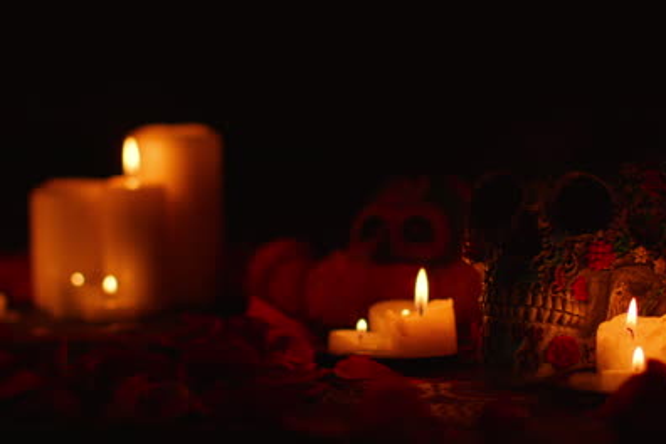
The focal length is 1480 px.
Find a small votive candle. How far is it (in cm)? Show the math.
Pixel: (354, 340)
Edge pixels: (328, 343), (382, 338)
Span in pixels = sqrt((382 - 328)^2 + (343 - 338)^2) = 54 px
Physical span ≈ 3.9 cm
Distance = focal length * physical span / span in pixels = 1480 * 3.9 / 54 = 106.9 cm
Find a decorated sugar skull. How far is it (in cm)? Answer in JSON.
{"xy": [589, 249], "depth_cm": 97.8}
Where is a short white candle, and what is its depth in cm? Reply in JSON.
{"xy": [629, 338], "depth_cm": 95.1}
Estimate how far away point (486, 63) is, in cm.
141.5
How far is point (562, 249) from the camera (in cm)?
98.0
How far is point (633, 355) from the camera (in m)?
0.951
